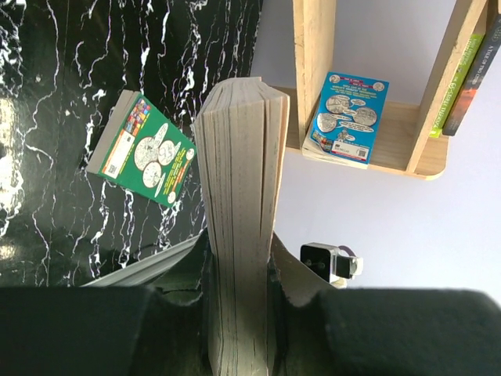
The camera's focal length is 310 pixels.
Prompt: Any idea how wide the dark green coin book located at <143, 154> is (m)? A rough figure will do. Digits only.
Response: 0.13

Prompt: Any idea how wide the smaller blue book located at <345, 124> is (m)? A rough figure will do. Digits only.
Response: 0.12

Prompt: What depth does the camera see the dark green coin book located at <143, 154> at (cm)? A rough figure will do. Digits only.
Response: 48

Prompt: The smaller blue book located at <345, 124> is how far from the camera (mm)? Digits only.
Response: 606

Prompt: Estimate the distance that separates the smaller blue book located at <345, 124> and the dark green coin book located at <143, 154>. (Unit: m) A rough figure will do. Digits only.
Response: 0.39

